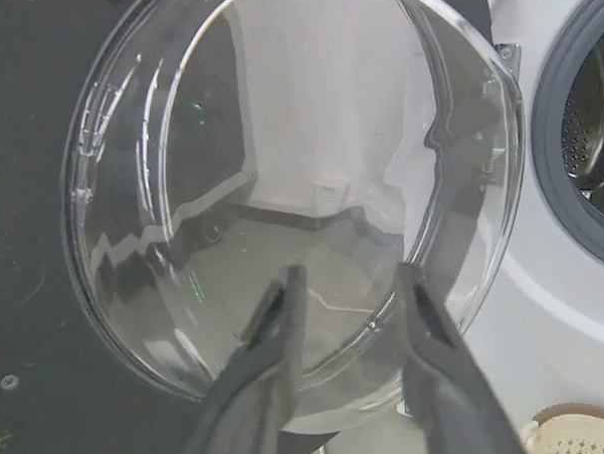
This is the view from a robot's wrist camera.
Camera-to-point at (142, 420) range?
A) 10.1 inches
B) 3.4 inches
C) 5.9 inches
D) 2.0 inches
A)
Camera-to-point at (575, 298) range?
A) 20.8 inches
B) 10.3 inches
A)
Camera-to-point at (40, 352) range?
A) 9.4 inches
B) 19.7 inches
A)
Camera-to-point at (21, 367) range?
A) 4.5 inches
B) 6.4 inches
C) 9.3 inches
C)
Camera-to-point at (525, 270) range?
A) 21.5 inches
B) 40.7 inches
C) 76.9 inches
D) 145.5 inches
A)
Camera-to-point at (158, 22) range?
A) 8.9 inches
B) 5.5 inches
A)
